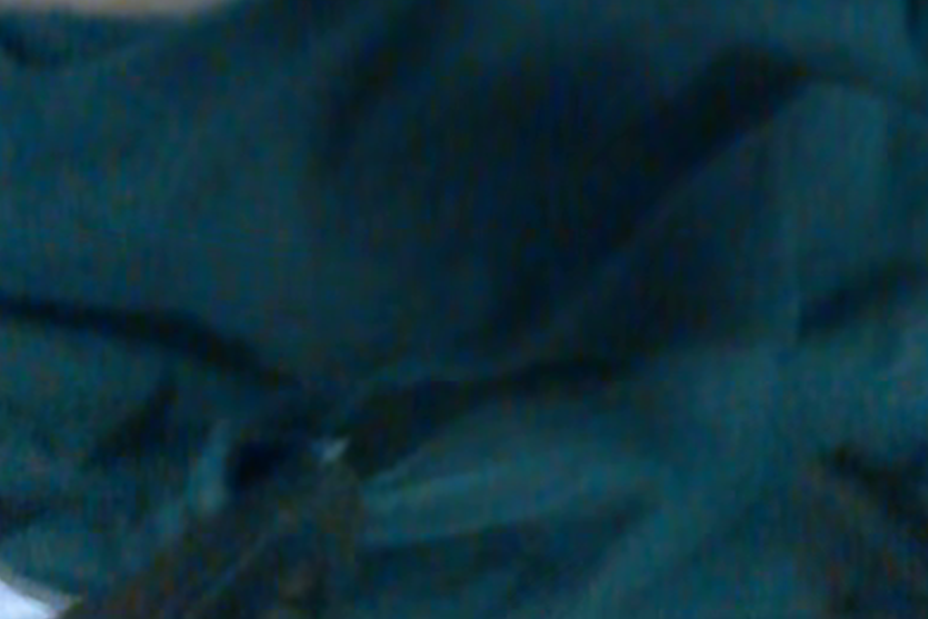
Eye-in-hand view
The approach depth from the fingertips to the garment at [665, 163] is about 0.097 m.
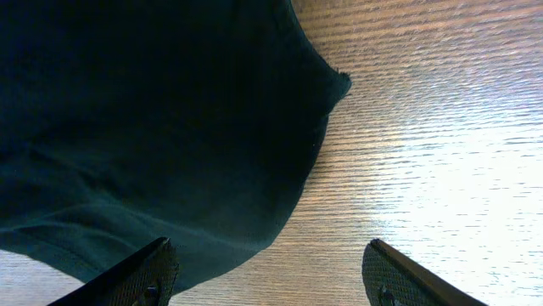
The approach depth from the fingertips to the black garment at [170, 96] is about 0.043 m.
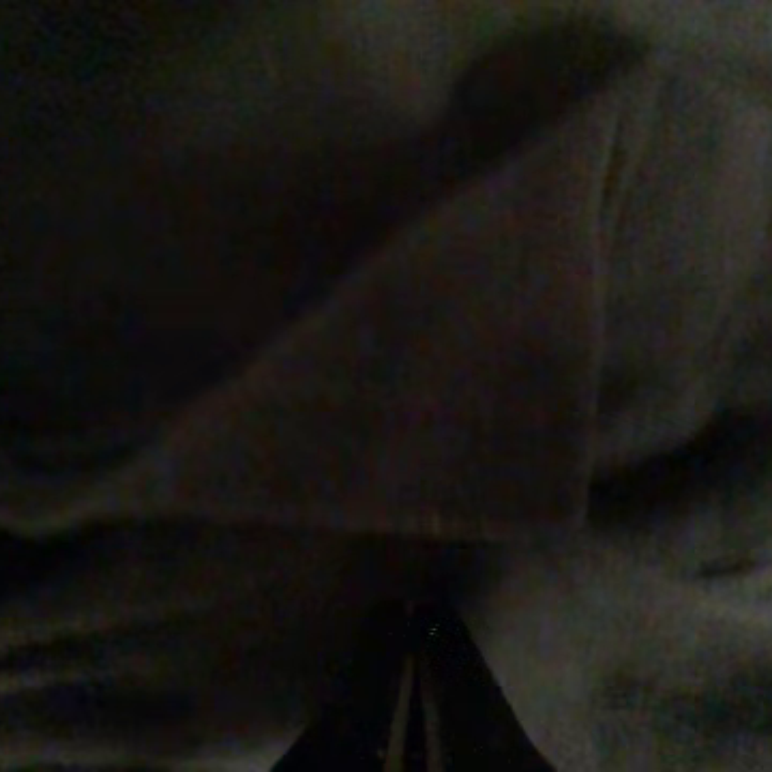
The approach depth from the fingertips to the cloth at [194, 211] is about 0.016 m.
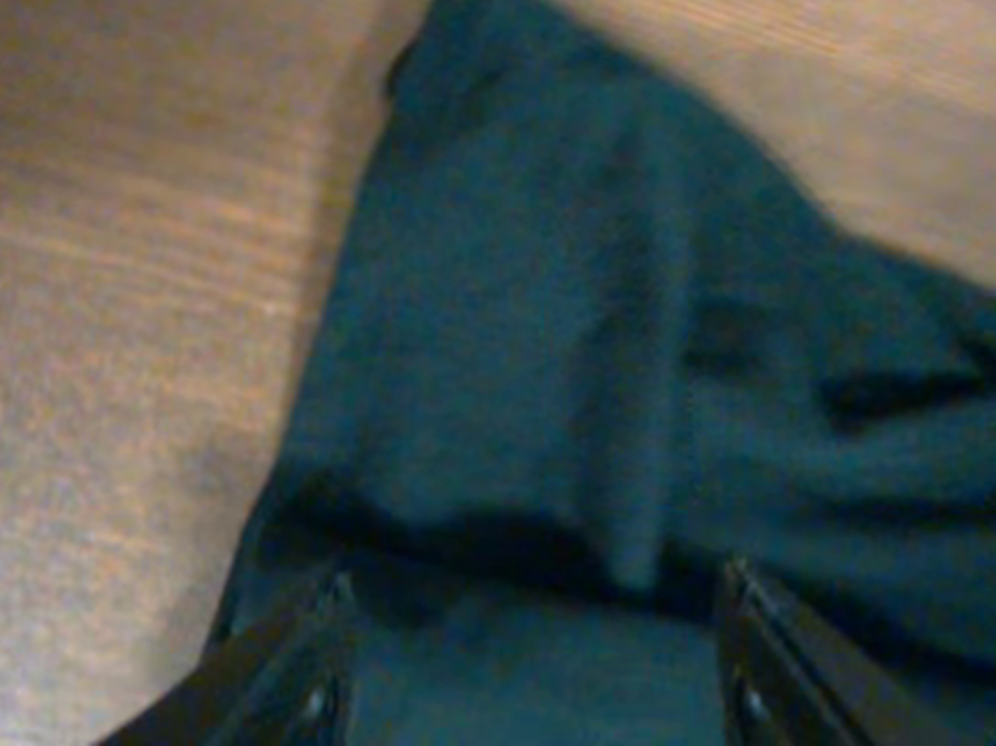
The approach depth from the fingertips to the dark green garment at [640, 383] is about 0.082 m.
